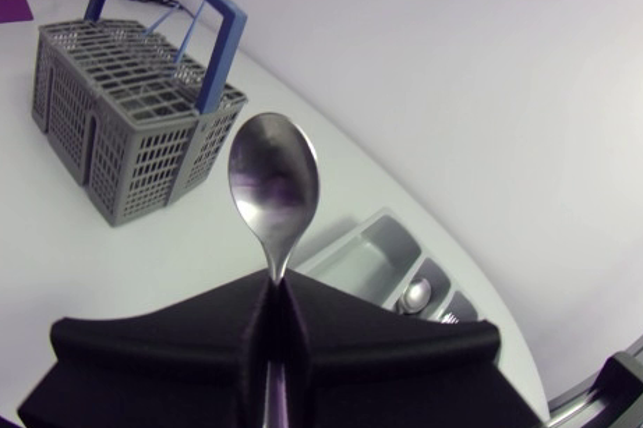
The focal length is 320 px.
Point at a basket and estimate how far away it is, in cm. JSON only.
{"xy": [135, 110], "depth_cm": 21.3}
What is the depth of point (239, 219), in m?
0.364
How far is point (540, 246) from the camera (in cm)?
52.7
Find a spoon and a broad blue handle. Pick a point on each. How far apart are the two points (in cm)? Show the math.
Spoon: at (272, 167), depth ≈ 9.8 cm
Broad blue handle: at (232, 13), depth ≈ 20.8 cm
Gap in the image plane ≈ 13.0 cm
Depth gap = 20.8 − 9.8 = 11.0 cm
Total distance = √(gap in the image plane² + depth gap²) = √(13.0² + 11.0²) = 17.0 cm
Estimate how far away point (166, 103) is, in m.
0.235
